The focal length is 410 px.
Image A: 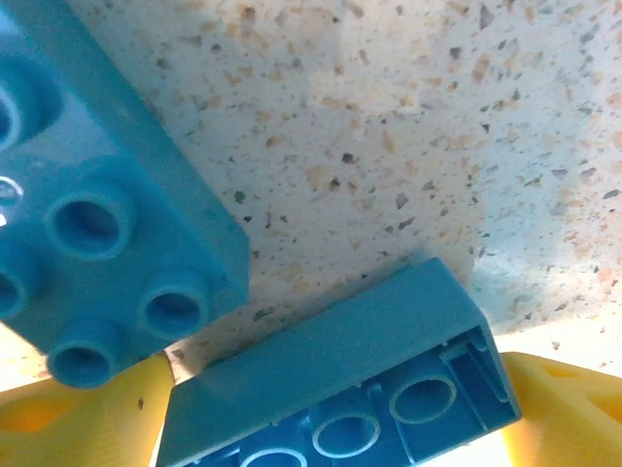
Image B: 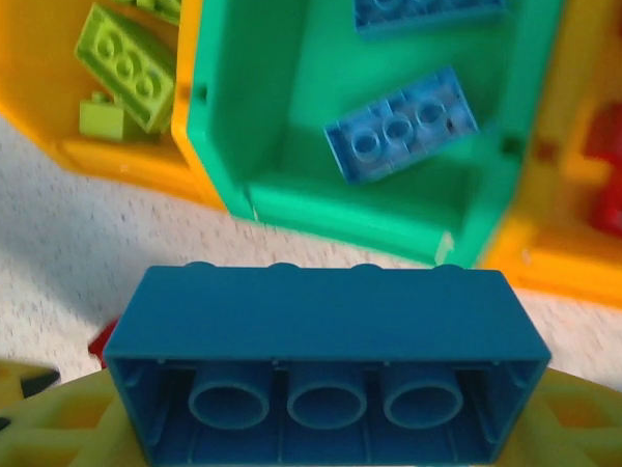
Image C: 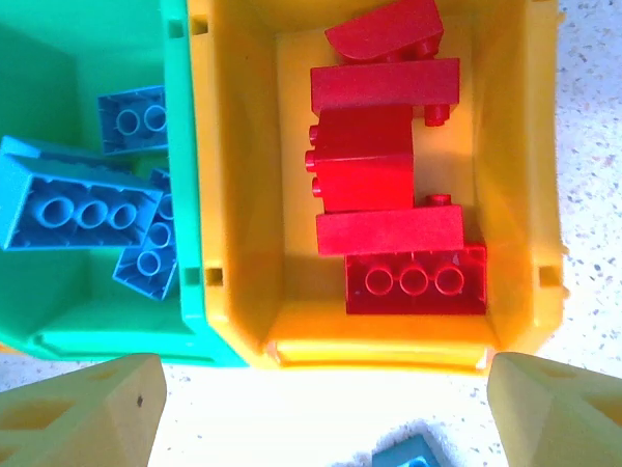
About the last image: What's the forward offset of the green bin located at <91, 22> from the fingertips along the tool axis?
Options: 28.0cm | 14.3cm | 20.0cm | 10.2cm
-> 14.3cm
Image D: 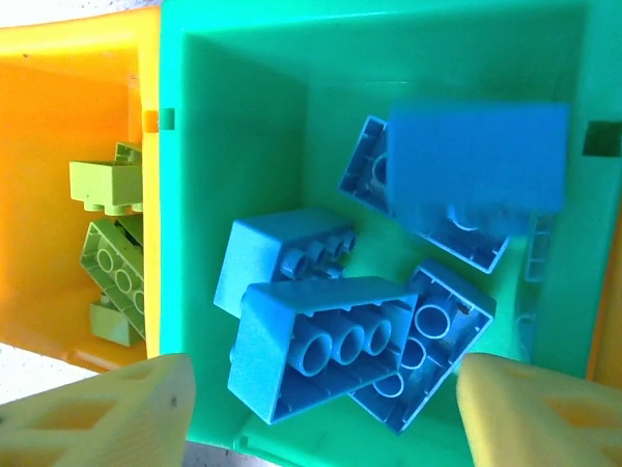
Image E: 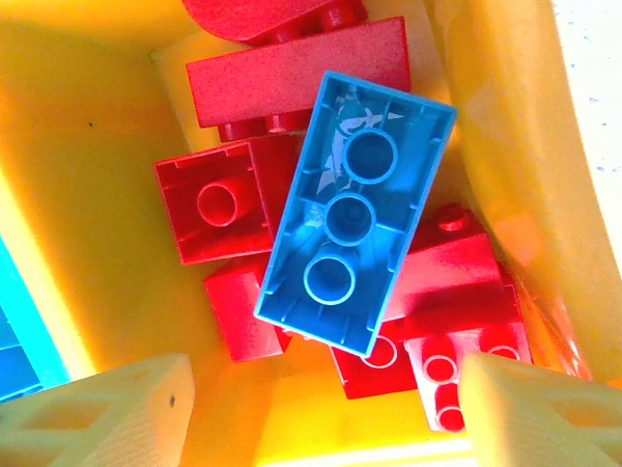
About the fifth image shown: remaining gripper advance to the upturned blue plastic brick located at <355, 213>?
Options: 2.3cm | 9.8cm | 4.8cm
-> 2.3cm
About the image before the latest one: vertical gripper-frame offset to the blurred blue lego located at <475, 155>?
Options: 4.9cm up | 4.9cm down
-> 4.9cm up
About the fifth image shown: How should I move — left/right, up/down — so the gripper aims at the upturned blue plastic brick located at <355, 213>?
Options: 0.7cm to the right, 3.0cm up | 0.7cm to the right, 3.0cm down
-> 0.7cm to the right, 3.0cm up
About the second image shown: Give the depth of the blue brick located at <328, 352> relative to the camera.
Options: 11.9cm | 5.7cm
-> 5.7cm
